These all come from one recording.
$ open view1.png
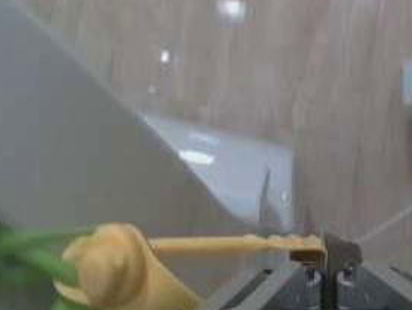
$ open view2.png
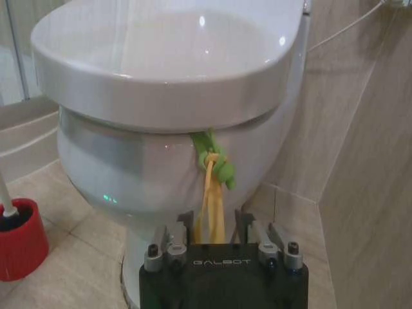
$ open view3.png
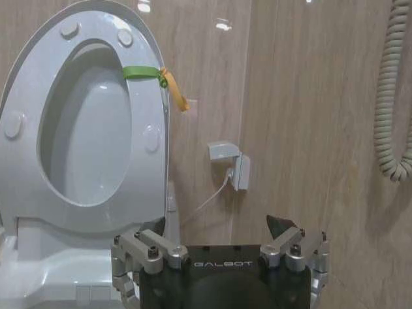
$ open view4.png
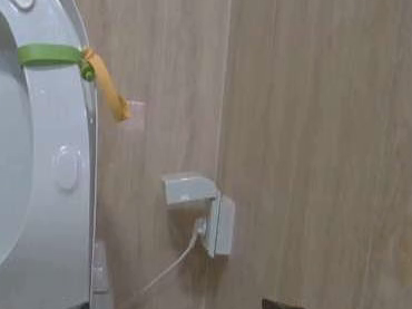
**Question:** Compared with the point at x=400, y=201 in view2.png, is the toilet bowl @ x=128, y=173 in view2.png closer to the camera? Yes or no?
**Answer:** yes

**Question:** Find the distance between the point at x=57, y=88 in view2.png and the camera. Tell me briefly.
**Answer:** 19.2 centimeters from the camera.

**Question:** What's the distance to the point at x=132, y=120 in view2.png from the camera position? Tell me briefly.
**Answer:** The point at x=132, y=120 in view2.png sits about 18.8 centimeters away.

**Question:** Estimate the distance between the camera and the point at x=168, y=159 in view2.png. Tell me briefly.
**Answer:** It's roughly 21.5 centimeters from the lens.

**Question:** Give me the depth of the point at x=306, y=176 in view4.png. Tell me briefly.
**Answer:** It's 50.9 centimeters away.

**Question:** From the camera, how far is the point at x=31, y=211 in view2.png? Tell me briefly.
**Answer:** It's roughly 53.5 centimeters from the lens.

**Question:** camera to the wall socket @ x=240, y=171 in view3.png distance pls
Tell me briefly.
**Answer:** Depth: 74.4 centimeters.

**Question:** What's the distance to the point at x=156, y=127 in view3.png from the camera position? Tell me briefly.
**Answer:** The point at x=156, y=127 in view3.png sits about 45.7 centimeters away.

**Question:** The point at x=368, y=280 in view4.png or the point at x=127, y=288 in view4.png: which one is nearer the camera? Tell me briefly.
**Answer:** The point at x=368, y=280 in view4.png, it seems.

